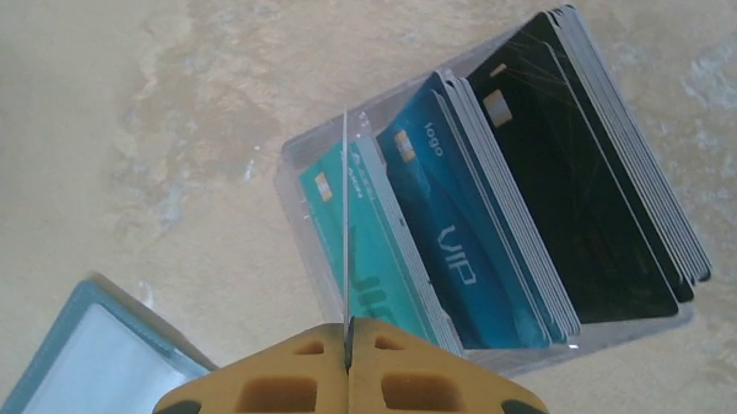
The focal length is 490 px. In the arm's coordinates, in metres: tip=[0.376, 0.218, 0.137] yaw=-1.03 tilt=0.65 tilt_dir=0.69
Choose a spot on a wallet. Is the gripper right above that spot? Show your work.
Wallet: pixel (63, 394)
Spot straight below the gripper: (380, 303)
Gap right in the picture ~ -0.155 m
Gap up in the picture ~ -0.049 m
Picture right, in the arm's axes = (cos(yaw), sin(yaw)) = (cos(-1.03), sin(-1.03)) = (0.515, -0.857)
Picture up, in the arm's axes = (-sin(yaw), cos(yaw)) = (0.857, 0.515)
Move = gap right * picture right + gap up * picture up = -0.155 * (0.515, -0.857) + (-0.049) * (0.857, 0.515) = (-0.122, 0.108) m
Goal = tip + move = (0.376, 0.218) + (-0.122, 0.108) = (0.254, 0.326) m
Length of the move = sqrt((-0.122)**2 + 0.108**2) = 0.163 m
Lined up (within 0.02 m)? 0.163 >= 0.02, so no
